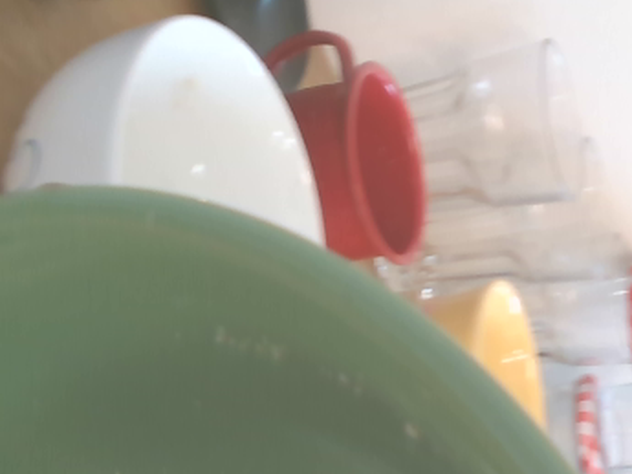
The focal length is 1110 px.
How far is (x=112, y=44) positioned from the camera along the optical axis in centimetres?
34.0

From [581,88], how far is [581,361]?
0.168 m

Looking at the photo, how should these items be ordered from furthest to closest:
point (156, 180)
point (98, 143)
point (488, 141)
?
1. point (488, 141)
2. point (156, 180)
3. point (98, 143)

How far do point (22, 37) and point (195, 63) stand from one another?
0.055 m

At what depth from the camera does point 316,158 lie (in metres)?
0.442

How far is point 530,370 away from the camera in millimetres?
524

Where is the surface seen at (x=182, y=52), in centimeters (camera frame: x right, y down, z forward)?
(-4.3, -5.9, 36.3)

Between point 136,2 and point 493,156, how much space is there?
21.5cm

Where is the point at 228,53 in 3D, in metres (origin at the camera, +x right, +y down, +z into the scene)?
(-0.029, -0.062, 0.378)

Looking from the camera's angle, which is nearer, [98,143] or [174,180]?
[98,143]

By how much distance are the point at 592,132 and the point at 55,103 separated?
0.399 metres

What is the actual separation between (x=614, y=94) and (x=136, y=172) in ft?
1.129

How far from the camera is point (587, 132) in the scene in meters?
0.650

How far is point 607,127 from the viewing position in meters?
0.648

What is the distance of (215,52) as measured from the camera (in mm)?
374

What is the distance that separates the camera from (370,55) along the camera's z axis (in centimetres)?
67.3

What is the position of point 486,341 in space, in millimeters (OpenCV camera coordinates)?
(77, 47, 498)

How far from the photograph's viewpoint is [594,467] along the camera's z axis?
2.314 ft

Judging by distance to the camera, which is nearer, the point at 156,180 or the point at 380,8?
the point at 156,180

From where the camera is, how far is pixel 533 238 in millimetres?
626

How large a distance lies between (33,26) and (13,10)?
1.0 cm

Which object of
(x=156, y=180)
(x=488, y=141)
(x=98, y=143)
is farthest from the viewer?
(x=488, y=141)
